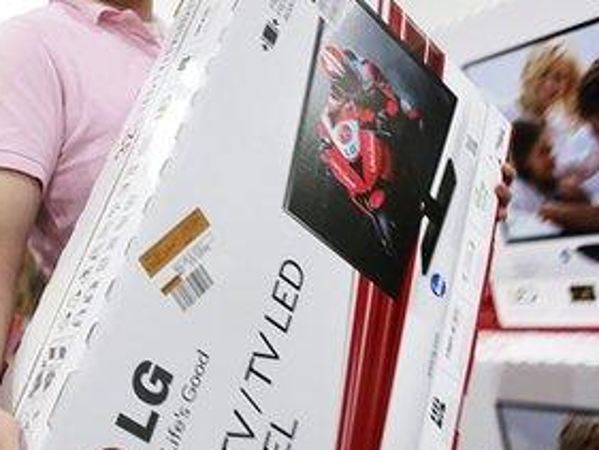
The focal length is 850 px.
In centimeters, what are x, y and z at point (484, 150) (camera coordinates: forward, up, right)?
(111, 10, 24)

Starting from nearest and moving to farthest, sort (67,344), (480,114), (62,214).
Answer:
(67,344), (62,214), (480,114)

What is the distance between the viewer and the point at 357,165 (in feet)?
2.88

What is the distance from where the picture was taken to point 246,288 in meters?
0.75

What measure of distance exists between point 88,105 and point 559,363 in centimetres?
73

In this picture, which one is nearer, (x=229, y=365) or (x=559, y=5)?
(x=229, y=365)

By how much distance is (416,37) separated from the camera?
106 centimetres

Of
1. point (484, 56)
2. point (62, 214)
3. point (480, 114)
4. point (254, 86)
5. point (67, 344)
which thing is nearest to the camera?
point (67, 344)

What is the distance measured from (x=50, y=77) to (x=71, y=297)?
0.31 m

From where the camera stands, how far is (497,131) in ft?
3.81

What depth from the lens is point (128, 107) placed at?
0.98 m

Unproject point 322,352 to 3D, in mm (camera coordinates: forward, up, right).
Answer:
(793, -117, 21)

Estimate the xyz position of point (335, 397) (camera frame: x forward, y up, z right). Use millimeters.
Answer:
(792, -158, 32)

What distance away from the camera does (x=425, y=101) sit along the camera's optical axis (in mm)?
1011

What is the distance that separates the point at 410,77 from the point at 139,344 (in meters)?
0.50

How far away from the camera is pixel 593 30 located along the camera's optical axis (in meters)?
1.21

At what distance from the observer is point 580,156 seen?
4.31ft

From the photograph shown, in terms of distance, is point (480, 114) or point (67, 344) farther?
point (480, 114)

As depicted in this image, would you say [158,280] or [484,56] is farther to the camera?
[484,56]

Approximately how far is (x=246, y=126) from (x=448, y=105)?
14.1 inches

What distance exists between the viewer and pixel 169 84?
832mm

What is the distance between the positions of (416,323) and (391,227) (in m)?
0.10

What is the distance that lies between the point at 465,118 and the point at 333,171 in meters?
0.31
